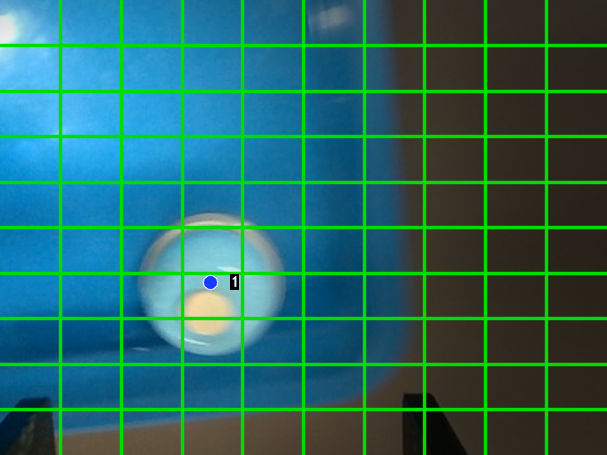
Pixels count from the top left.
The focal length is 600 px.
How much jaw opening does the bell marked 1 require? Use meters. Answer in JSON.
{"result_m": 0.066}
